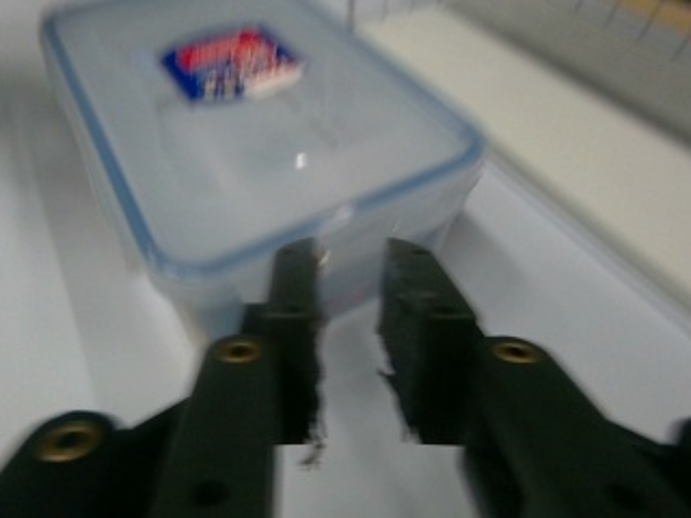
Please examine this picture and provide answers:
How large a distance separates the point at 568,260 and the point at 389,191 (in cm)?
11.8

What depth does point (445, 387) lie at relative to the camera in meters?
0.080

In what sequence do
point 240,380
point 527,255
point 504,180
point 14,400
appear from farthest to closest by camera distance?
point 504,180
point 527,255
point 14,400
point 240,380

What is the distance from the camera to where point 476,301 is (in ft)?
0.669

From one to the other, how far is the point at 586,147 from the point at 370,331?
155 millimetres

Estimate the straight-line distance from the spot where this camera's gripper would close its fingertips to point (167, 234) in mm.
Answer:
54

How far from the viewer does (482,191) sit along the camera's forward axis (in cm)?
24.9

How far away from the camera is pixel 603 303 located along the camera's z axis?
208 mm

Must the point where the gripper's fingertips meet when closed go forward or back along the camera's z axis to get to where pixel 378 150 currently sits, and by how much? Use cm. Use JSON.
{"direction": "forward", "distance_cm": 4.5}

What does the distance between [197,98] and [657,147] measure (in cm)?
23.0

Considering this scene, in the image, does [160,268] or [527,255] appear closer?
[160,268]

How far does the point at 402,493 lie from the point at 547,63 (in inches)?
10.68

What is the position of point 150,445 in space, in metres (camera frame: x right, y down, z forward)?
(-0.028, 0.027, 0.065)

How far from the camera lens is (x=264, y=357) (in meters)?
0.073

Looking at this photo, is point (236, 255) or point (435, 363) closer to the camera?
point (435, 363)

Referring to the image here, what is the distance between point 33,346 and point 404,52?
0.268 metres

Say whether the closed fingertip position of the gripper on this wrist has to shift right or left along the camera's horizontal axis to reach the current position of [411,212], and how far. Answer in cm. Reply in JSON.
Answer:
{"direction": "right", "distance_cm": 2.2}

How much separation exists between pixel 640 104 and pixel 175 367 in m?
0.285

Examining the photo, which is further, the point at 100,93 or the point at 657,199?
the point at 657,199

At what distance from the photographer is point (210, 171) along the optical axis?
0.476 feet

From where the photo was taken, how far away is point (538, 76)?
294mm

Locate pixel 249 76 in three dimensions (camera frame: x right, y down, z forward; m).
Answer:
(-0.037, -0.070, 0.176)

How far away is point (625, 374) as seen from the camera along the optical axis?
0.187 meters

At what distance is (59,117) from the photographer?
266mm

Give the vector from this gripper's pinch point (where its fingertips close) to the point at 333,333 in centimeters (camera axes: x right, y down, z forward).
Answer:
(-0.4, 2.3, 7.6)

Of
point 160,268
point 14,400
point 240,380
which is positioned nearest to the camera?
point 240,380

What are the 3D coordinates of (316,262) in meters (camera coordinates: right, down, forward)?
(-0.006, 0.001, 0.100)
